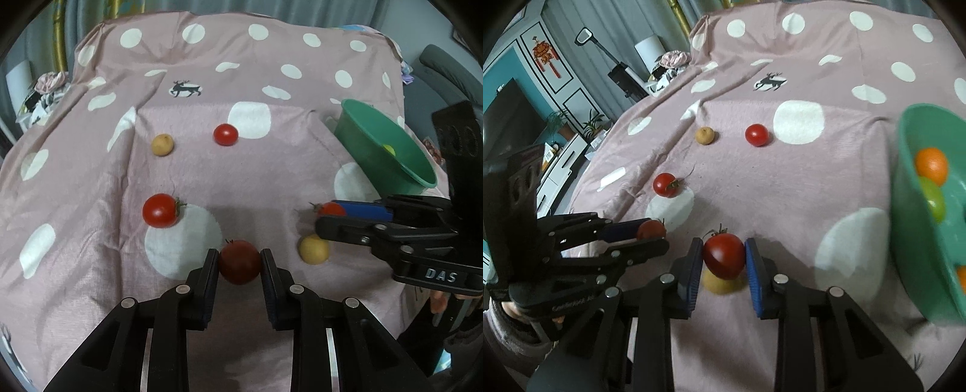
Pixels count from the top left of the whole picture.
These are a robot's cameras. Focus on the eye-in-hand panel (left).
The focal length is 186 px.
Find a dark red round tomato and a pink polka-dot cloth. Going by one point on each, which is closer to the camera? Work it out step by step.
Dark red round tomato: at (239, 261), depth ~ 10.5 cm
Pink polka-dot cloth: at (272, 181), depth ~ 20.4 cm
Depths: 10.5 < 20.4
Closer to the camera: dark red round tomato
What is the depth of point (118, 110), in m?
0.248
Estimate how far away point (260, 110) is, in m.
0.253
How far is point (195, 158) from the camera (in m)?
0.209
